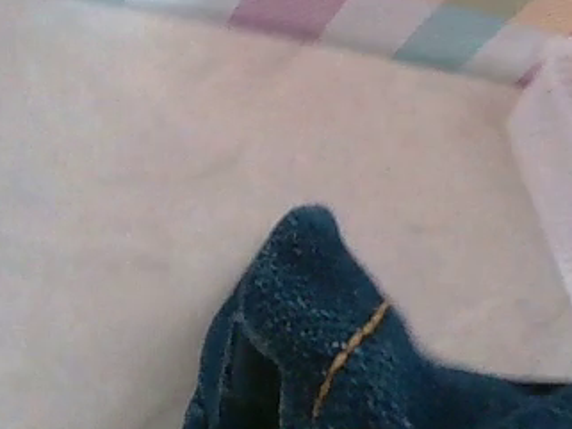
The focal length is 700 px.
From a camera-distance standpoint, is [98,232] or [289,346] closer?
[289,346]

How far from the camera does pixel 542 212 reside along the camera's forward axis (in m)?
0.68

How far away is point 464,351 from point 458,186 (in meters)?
0.16

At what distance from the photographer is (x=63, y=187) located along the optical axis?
47.4cm

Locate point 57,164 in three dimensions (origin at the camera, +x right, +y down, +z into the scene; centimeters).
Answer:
(-15.0, -3.3, 47.9)

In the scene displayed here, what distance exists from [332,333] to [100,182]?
0.44 m

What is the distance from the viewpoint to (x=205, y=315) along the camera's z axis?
48.0 cm

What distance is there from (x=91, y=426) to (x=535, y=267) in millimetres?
424

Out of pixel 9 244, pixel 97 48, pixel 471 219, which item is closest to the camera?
pixel 9 244

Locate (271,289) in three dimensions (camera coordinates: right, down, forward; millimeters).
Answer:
(-1, 7, 70)

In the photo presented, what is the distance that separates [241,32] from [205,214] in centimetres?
18.2

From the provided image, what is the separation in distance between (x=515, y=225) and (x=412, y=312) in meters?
0.17

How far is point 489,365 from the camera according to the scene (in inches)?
22.52

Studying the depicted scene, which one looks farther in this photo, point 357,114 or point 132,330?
point 357,114

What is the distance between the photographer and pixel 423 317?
562 millimetres

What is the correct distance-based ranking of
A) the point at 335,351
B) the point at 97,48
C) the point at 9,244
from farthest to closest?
1. the point at 97,48
2. the point at 9,244
3. the point at 335,351

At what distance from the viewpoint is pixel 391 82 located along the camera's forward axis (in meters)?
0.67

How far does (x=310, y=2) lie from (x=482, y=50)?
0.682 feet

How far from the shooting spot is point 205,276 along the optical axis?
1.617 ft

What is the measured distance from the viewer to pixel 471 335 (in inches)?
22.73

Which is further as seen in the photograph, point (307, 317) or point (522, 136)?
point (522, 136)

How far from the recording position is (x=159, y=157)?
516 mm

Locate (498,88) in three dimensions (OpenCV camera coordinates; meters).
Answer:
(0.231, -0.138, 0.742)
